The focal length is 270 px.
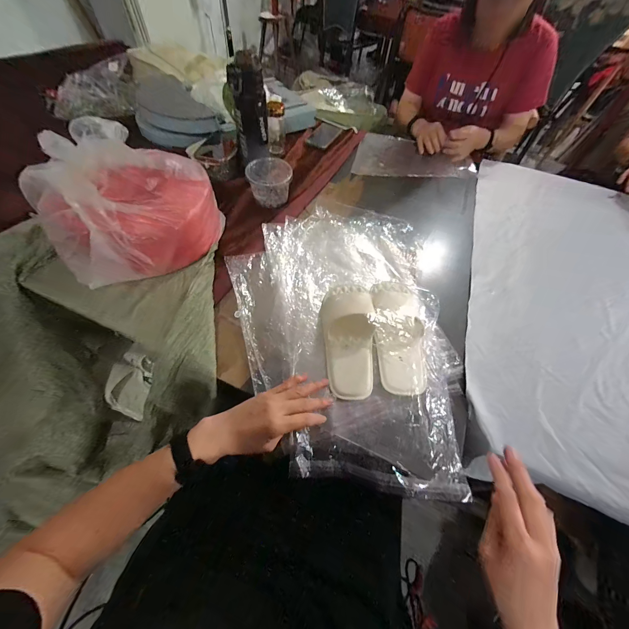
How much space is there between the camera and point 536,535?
28.1 cm

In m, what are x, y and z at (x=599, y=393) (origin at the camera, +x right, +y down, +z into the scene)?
(0.507, 0.141, 0.478)

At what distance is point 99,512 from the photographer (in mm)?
297

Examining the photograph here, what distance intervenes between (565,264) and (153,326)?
0.94 m

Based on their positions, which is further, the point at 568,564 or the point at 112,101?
the point at 112,101

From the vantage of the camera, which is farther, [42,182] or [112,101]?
[112,101]

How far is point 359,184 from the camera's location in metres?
0.76

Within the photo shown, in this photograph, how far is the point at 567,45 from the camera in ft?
4.31

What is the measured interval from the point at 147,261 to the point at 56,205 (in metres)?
0.15

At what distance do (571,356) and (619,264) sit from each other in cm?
34.4

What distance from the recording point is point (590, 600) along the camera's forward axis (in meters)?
0.48

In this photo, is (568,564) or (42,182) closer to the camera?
(42,182)

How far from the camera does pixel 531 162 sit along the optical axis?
1.95 meters

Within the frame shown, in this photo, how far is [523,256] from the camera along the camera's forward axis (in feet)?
2.18

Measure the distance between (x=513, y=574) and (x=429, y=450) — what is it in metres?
0.13

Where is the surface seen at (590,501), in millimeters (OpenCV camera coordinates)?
(417, 282, 406)

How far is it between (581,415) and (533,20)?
1004mm

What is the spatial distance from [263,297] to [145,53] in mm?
973

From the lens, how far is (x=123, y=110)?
82.2 cm

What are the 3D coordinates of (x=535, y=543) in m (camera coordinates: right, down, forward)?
(0.229, 0.238, 0.278)

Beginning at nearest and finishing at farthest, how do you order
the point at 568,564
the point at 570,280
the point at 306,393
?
1. the point at 306,393
2. the point at 568,564
3. the point at 570,280

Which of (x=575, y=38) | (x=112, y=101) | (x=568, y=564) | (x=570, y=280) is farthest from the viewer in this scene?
(x=575, y=38)

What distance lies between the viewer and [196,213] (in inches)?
20.59
